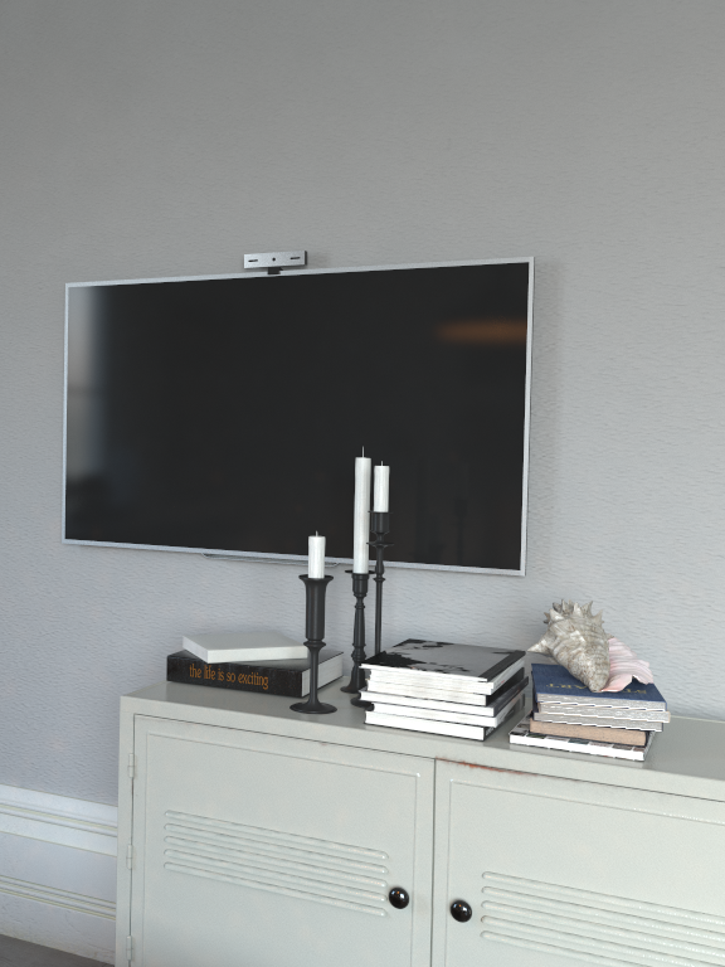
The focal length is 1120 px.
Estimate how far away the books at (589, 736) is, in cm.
179.3
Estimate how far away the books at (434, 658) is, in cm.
189.3
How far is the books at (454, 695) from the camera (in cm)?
189.0
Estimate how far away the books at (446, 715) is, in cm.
188.9
